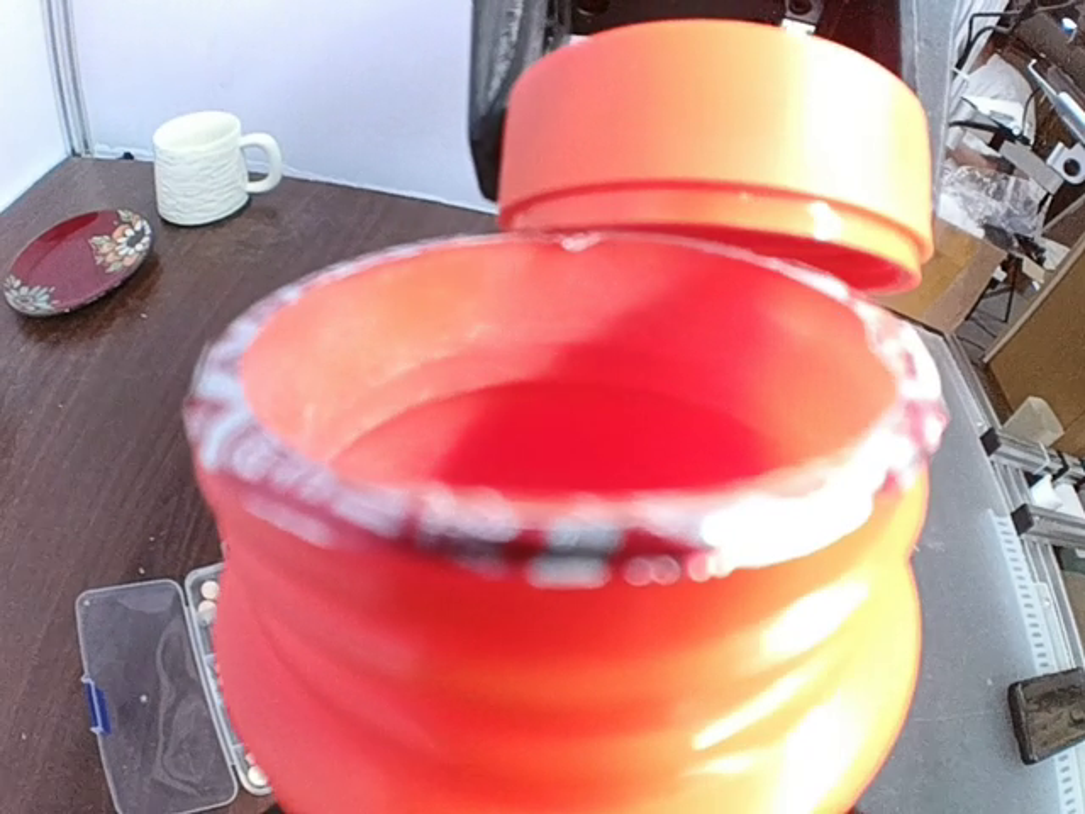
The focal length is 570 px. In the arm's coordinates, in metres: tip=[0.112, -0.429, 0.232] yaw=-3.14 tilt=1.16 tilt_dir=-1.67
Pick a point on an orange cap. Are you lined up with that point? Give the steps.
Orange cap: pixel (767, 139)
Going straight down, the gripper lands at: (463, 795)
Gap right in the picture ≈ -0.006 m (as if seen from straight overhead; perspective puts the point's pixel right of the landing spot)
Gap up in the picture ≈ 0.024 m
Picture right, in the arm's axes = (cos(yaw), sin(yaw)) = (cos(-3.14), sin(-3.14)) = (-1.000, -0.002)
Picture up, in the arm's axes = (-sin(yaw), cos(yaw)) = (0.002, -1.000)
Move = gap right · picture right + gap up · picture up = -0.006 · (-1.000, -0.002) + 0.024 · (0.002, -1.000) = (0.006, -0.024) m
New position = tip + move = (0.112, -0.429) + (0.006, -0.024) = (0.118, -0.453) m
Length of the move = √(0.006² + (-0.024)²) = 0.025 m
Lined up (within 0.02 m)? 0.025 ≥ 0.02, so no
